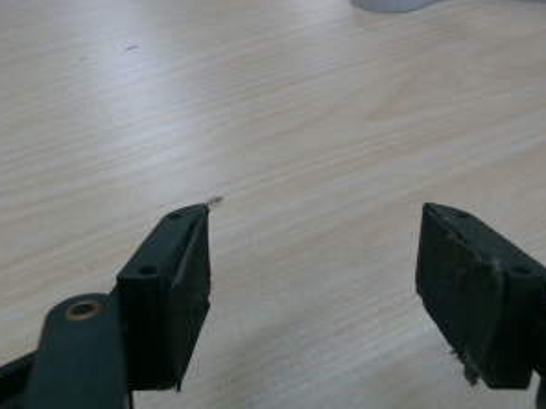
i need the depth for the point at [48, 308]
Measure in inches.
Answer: Close to 5.3 in.
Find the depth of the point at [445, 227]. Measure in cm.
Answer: 8.6 cm, roughly.
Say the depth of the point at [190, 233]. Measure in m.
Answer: It's about 0.086 m away.
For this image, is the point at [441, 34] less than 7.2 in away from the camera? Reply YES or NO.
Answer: NO
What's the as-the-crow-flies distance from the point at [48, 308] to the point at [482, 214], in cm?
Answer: My estimate is 16.0 cm.
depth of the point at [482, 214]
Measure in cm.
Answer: 15.3 cm or so.
